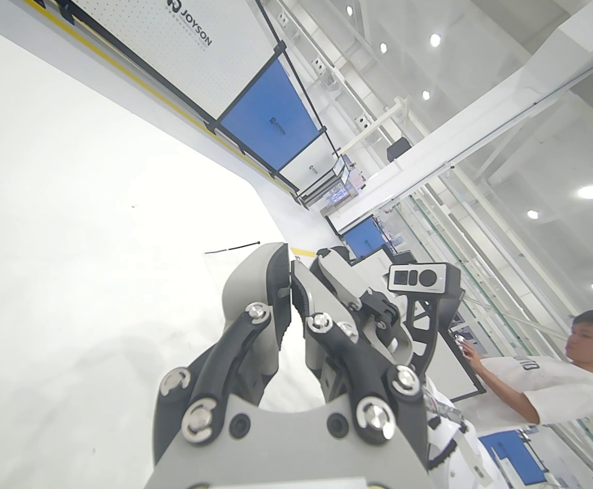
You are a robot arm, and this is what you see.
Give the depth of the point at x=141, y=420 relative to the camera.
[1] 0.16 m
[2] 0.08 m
[1]
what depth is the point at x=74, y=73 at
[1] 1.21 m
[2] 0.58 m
[1]
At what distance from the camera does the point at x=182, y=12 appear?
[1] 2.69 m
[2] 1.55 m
[2]
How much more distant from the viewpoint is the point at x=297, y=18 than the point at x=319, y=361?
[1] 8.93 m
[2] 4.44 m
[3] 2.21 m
[2]
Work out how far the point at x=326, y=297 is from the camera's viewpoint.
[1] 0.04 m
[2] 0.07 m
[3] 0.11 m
[3]
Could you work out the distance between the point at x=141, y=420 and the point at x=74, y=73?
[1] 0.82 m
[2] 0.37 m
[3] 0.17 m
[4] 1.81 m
[4]
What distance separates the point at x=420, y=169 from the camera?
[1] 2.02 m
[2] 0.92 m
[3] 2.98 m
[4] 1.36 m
[3]
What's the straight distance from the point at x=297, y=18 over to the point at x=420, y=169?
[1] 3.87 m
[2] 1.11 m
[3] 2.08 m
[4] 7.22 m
[1]
